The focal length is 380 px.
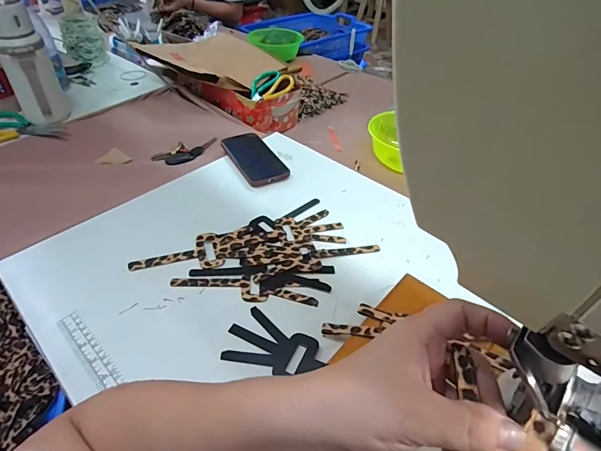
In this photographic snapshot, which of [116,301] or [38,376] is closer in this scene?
[116,301]

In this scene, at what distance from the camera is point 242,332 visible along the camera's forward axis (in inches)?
16.98

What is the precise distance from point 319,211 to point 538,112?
1.595 ft

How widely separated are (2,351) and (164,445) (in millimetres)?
632

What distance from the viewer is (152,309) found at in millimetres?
444

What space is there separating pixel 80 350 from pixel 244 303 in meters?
0.184

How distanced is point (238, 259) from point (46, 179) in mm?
433

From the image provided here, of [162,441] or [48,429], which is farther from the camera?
[48,429]

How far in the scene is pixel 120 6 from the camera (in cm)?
162.3

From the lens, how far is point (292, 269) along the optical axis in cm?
50.1

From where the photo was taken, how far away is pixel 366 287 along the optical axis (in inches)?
19.27

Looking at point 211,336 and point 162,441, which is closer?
point 162,441

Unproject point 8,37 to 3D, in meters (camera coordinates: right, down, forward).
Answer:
(-0.502, -0.323, 0.612)

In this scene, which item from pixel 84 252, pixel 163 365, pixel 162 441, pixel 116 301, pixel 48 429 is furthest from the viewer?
pixel 84 252

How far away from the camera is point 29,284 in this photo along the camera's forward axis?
1.485ft

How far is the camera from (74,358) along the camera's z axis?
0.390 metres

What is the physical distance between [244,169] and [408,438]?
20.61 inches

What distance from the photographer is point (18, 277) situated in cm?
45.9

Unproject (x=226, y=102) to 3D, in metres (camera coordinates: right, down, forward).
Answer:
(-0.175, -0.287, 0.866)

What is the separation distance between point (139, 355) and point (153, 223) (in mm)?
225

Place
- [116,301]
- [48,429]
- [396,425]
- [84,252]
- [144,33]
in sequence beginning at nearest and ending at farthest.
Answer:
[396,425] < [48,429] < [116,301] < [84,252] < [144,33]

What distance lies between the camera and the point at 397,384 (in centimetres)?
19.9

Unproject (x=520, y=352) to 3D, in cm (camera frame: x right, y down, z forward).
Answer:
(10.4, 6.0, 18.9)
